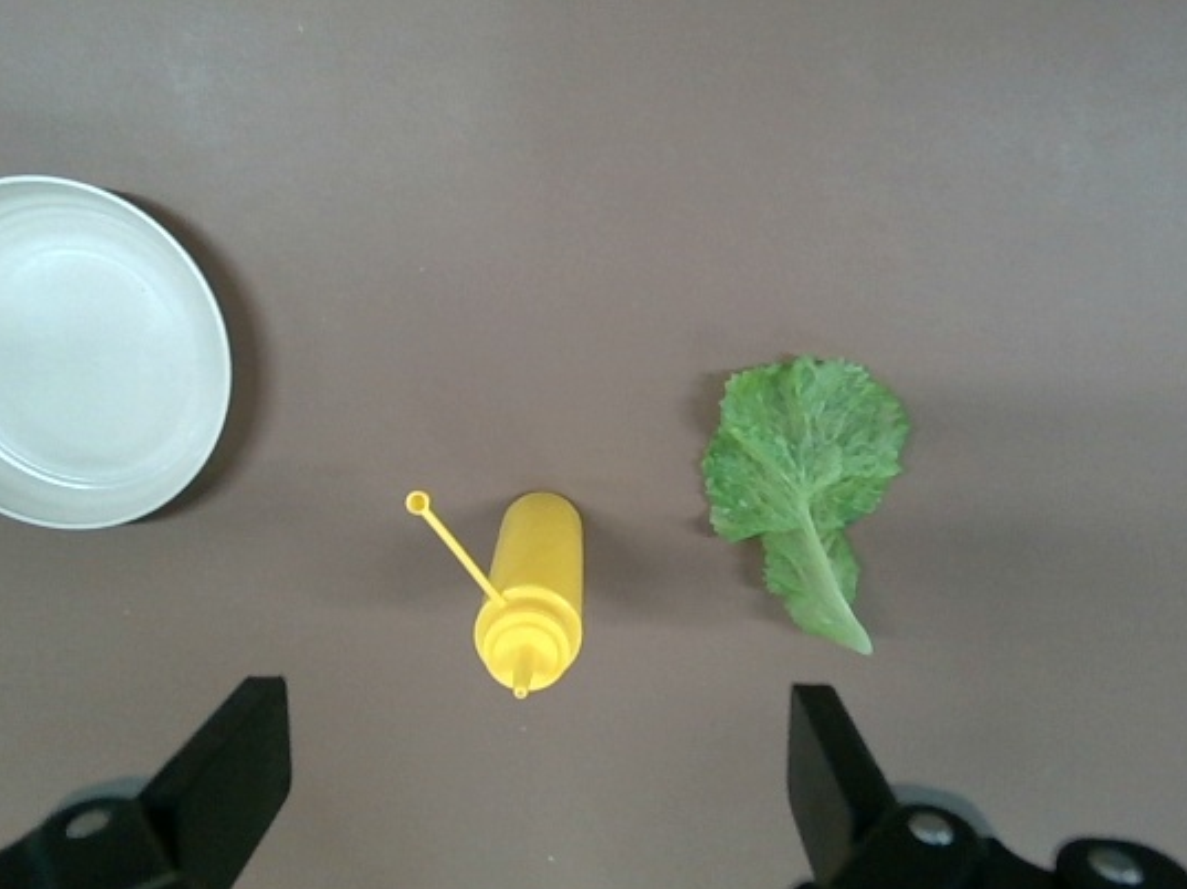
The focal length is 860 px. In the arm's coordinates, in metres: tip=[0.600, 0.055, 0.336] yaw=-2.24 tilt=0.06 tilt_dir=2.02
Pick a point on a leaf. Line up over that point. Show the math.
Leaf: at (801, 478)
Going straight down, the gripper lands at: (591, 397)
Error right in the picture: about 0.117 m
Error up in the picture: about -0.044 m
Picture right, in the arm's axes = (cos(yaw), sin(yaw)) = (cos(-2.24), sin(-2.24)) = (-0.620, -0.784)
Picture up, in the arm's axes = (-sin(yaw), cos(yaw)) = (0.784, -0.620)
Move = error right * picture right + error up * picture up = 0.117 * (-0.620, -0.784) + (-0.044) * (0.784, -0.620) = (-0.107, -0.064) m
New position = tip + move = (0.600, 0.055) + (-0.107, -0.064) = (0.493, -0.009) m
Distance to move = sqrt((-0.107)^2 + (-0.064)^2) = 0.125 m
Lined up before the move (within 0.02 m)? 0.125 >= 0.02, so no
